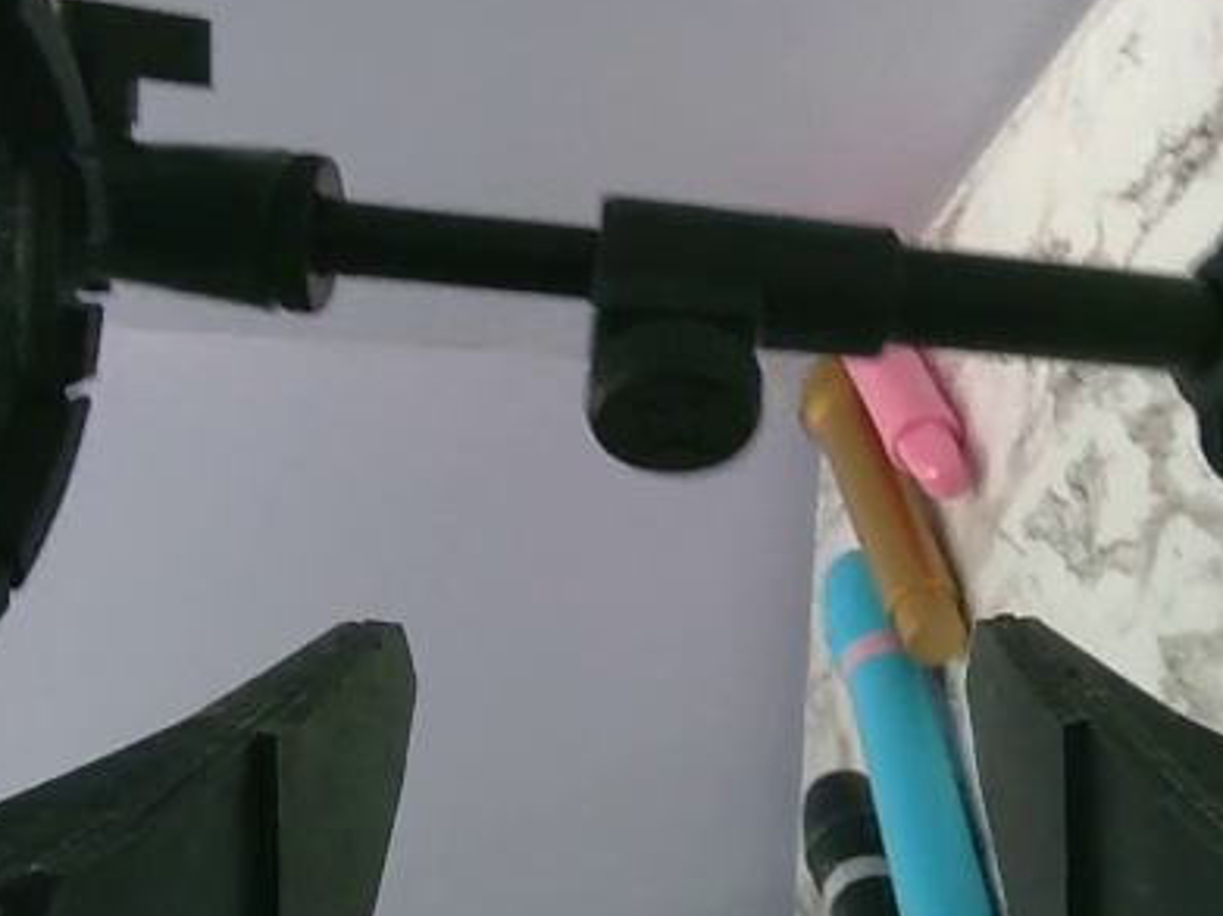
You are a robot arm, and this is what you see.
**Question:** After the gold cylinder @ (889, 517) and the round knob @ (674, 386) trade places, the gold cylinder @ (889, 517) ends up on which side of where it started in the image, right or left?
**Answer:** left

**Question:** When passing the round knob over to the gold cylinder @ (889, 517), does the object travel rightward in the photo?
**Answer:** yes

